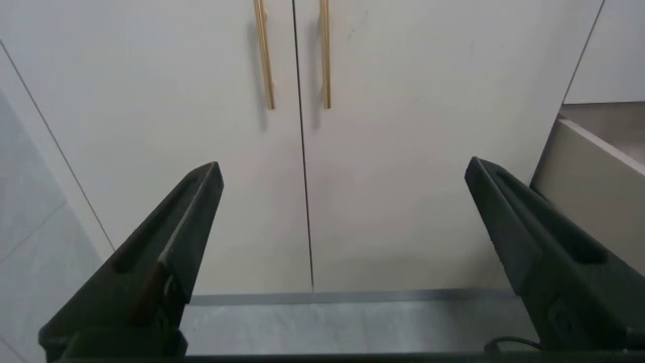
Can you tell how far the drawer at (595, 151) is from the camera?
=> Around 457 millimetres.
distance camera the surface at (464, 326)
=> Around 799 millimetres.
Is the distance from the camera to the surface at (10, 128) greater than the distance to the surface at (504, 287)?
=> Nope.
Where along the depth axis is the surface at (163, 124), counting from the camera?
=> Around 497 millimetres.
